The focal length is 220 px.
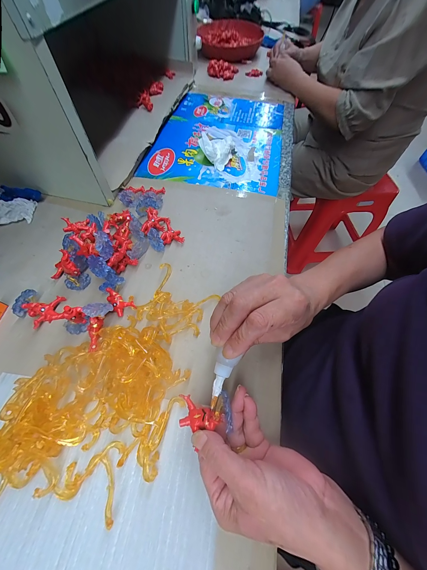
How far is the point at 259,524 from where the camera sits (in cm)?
16.3

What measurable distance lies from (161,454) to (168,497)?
0.114ft

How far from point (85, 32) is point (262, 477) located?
989mm

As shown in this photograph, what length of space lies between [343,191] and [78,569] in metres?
1.042

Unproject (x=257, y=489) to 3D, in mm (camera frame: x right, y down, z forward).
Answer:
(33, 156, 168)

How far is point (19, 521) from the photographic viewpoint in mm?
204

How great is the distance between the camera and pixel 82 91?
1.819 feet

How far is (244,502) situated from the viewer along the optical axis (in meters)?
0.169

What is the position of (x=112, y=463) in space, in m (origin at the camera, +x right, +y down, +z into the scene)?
(-0.102, 0.181, 0.223)

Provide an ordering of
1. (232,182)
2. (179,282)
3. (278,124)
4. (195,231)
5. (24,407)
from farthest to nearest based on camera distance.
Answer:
(278,124) → (232,182) → (195,231) → (179,282) → (24,407)

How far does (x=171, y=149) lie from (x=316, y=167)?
0.536 meters

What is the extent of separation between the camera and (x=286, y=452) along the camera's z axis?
0.213 metres

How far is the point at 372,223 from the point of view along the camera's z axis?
1.002 m

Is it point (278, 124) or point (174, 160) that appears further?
point (278, 124)

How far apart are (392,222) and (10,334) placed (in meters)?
0.559

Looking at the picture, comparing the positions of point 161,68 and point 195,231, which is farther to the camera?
point 161,68

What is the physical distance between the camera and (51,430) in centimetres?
21.8

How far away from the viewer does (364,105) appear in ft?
1.795

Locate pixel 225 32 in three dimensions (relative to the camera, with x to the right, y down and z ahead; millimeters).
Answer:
(40, -829, 722)

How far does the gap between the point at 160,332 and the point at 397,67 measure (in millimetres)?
749

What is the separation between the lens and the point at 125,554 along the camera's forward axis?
0.193m

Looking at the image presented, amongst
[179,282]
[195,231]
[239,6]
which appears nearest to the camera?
[179,282]

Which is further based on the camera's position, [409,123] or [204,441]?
[409,123]
